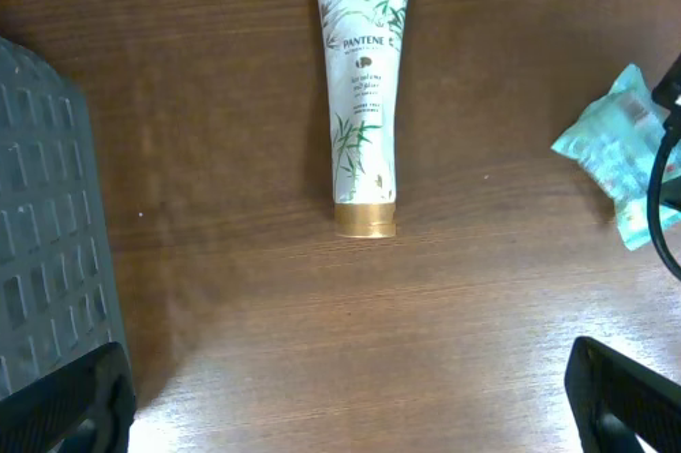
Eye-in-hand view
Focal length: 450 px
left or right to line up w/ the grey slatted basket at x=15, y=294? Looks like left.
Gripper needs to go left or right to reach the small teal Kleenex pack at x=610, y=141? Right, I think.
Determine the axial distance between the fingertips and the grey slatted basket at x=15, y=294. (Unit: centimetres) Roughly 12.6 centimetres ahead of the tips.
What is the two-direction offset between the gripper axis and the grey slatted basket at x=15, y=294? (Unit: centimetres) Shift 18.6 centimetres left and 7.7 centimetres down.
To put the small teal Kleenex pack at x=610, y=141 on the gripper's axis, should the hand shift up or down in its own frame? You'd move down.
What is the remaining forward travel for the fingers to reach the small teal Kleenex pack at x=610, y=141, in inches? About 10.3 inches, forward only.
